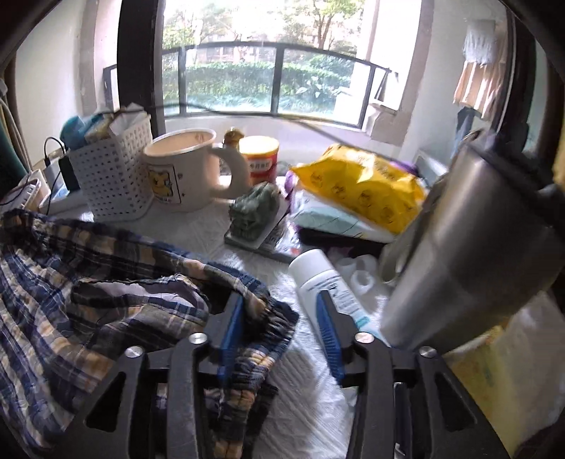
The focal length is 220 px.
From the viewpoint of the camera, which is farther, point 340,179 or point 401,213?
point 340,179

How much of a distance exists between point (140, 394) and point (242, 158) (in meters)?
0.220

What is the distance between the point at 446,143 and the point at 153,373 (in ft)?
5.970

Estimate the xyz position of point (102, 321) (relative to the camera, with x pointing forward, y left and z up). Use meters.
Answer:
(0.094, 0.111, -0.051)

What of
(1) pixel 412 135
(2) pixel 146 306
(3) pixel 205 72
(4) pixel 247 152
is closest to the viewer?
(2) pixel 146 306

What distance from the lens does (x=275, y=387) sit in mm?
119

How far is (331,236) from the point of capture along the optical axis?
19.9 cm

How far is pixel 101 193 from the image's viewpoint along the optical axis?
0.194 meters

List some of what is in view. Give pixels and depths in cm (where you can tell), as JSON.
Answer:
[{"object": "white tube", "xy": [328, 282], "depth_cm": 15.1}, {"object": "steel tumbler", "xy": [470, 254]}, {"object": "cream mug", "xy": [180, 170], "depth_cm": 20.9}, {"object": "yellow bag", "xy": [360, 184], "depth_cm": 19.4}, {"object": "pants", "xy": [106, 300], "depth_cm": 10.3}]

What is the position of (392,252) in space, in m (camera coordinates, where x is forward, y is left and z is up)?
(0.152, -0.086, -0.009)

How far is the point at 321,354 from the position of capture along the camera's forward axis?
0.459 feet

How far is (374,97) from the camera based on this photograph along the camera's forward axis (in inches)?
57.23

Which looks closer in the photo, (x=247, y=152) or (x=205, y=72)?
(x=247, y=152)

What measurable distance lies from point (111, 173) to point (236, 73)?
5.474 ft

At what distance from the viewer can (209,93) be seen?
141.0 centimetres

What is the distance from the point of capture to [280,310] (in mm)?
123

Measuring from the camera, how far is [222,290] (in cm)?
12.8

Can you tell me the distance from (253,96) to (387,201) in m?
1.720
